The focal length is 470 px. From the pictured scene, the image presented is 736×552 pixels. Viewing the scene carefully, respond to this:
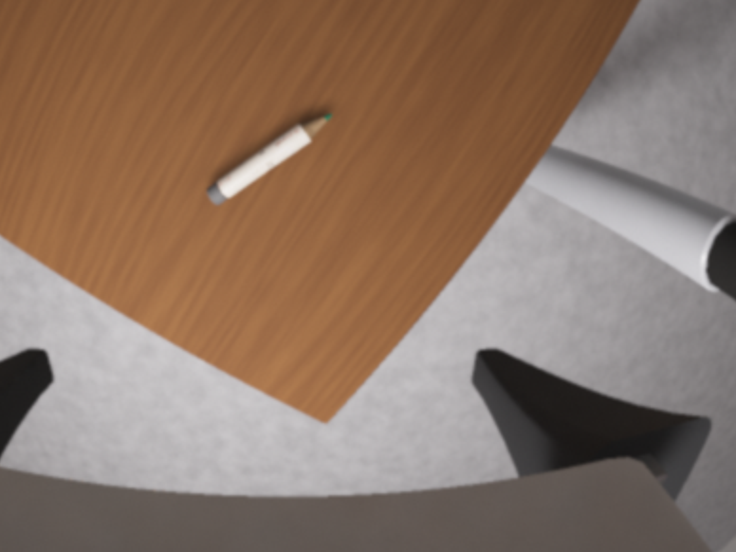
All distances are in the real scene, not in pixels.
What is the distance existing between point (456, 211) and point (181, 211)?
0.22 metres

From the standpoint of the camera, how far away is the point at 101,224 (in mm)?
340

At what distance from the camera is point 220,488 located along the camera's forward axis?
1.50 metres

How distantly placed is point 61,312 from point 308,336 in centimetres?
111.8

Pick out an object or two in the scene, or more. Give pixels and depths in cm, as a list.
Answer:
- marker [264, 160]: 32.6 cm

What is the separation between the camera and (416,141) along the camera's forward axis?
352 millimetres

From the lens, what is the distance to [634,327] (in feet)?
4.77

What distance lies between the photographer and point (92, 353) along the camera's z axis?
1.22 m

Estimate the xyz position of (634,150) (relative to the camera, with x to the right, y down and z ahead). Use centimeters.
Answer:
(80.2, -35.1, 119.8)

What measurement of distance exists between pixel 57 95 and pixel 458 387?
1350 millimetres

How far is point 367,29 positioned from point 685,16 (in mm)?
1380

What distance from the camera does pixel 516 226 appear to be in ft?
4.06

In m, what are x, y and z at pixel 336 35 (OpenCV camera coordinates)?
(-0.018, -0.177, 0.311)

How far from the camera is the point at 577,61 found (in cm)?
34.2

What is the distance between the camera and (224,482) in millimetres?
1485
